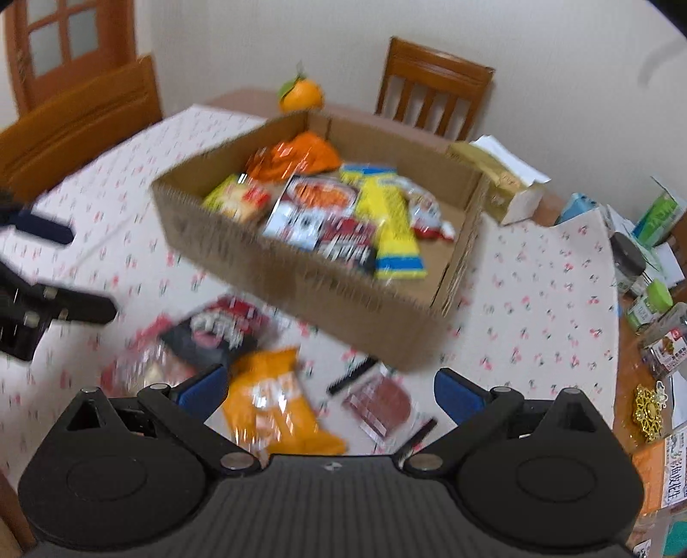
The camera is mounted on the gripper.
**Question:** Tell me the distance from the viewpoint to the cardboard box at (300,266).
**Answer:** 20.1 centimeters

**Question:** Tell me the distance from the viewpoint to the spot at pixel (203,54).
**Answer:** 120.6 centimeters

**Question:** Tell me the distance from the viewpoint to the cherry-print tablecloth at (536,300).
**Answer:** 30.4 centimeters

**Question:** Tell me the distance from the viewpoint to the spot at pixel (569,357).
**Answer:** 26.2 centimeters

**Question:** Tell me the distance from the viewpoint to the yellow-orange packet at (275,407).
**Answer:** 18.3 centimeters

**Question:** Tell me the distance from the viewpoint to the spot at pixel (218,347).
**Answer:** 19.4 centimeters

